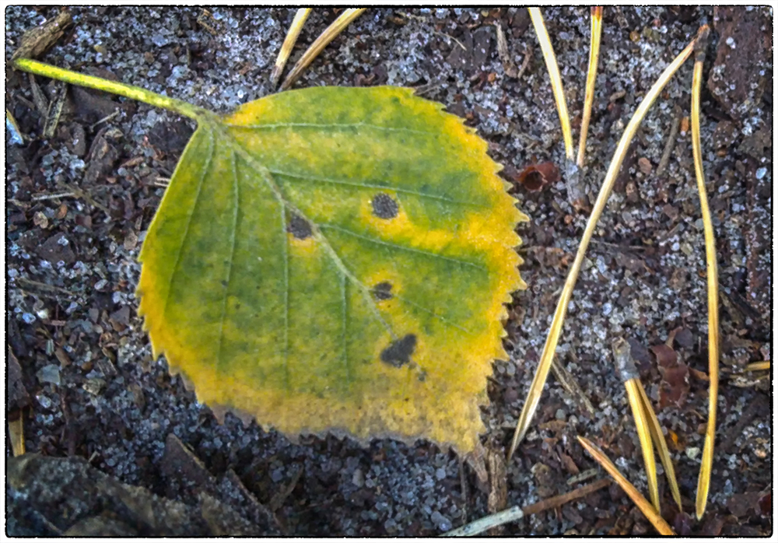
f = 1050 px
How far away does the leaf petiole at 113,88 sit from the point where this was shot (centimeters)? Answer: Looks like 10.9 cm.
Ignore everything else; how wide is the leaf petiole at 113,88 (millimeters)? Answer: I'd put it at 1 mm.
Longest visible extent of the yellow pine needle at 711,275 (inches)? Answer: Somewhere around 2.0 in.
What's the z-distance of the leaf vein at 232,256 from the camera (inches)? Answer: About 4.2 in from the camera.
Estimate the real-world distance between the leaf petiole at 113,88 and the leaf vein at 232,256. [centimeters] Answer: I get 2.2 cm.
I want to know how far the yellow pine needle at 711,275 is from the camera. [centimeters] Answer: Around 11.2 cm.
